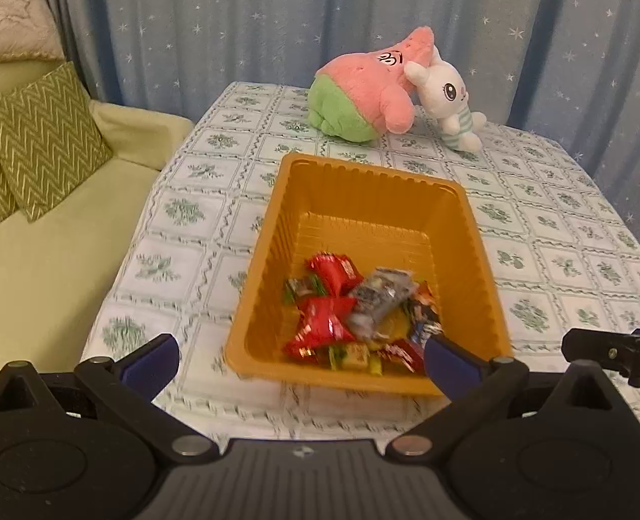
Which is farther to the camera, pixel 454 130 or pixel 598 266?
pixel 454 130

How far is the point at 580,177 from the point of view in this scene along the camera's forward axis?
63.7 centimetres

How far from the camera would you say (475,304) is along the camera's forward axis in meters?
0.313

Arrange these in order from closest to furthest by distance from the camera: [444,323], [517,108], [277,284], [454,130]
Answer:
1. [277,284]
2. [444,323]
3. [454,130]
4. [517,108]

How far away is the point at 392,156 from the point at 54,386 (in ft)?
1.808

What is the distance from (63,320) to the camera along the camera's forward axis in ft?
2.137

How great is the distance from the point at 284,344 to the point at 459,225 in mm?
220

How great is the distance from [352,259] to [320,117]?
288 millimetres

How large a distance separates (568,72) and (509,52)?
0.647 feet

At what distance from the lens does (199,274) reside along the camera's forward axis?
0.355m

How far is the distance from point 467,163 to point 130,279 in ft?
1.752

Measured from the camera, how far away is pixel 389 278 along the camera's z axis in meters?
0.343

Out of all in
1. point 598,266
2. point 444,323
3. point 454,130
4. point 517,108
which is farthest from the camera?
point 517,108

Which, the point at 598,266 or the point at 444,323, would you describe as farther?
the point at 598,266

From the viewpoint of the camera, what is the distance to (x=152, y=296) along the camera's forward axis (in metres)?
0.328

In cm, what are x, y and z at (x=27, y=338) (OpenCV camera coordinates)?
(-60.1, 17.0, 59.4)

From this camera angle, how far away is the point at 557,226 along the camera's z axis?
494 millimetres

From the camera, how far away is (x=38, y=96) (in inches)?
30.04

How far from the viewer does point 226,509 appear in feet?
0.150

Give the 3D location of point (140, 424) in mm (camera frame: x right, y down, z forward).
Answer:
(-36, 34, 65)

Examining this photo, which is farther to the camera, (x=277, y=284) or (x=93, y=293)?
(x=93, y=293)

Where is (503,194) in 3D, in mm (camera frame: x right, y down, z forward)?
(288, -99, 532)

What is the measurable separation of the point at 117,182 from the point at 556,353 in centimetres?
110.2
